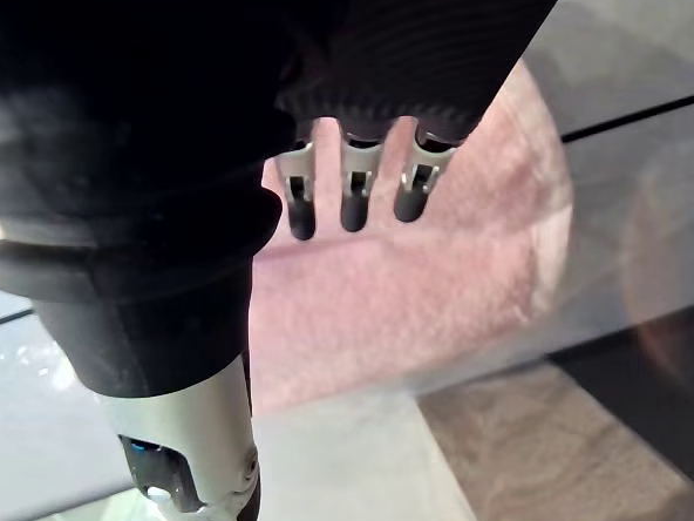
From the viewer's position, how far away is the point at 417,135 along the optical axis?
12.3cm

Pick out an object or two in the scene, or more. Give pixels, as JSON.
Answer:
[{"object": "towel", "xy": [450, 277]}]

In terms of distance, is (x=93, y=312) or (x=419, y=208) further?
(x=419, y=208)

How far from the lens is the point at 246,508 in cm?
9.8

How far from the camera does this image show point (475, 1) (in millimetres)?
63

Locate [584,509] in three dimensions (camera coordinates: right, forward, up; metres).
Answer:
(0.188, 0.270, -0.198)

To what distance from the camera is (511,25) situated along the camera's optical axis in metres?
0.069

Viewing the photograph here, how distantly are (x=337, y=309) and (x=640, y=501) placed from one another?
0.278 m

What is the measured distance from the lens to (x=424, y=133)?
11.0 centimetres

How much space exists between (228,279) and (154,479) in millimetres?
53

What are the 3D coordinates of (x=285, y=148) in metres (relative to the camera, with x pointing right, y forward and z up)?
(-0.011, 0.062, 0.019)

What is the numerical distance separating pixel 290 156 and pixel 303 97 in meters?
0.053

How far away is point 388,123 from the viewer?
98mm

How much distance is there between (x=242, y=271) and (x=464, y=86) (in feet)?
0.207

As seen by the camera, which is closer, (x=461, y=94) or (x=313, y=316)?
(x=461, y=94)

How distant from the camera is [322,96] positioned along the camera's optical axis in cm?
7.6

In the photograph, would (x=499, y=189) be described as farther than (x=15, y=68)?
Yes

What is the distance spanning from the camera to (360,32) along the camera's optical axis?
62 mm
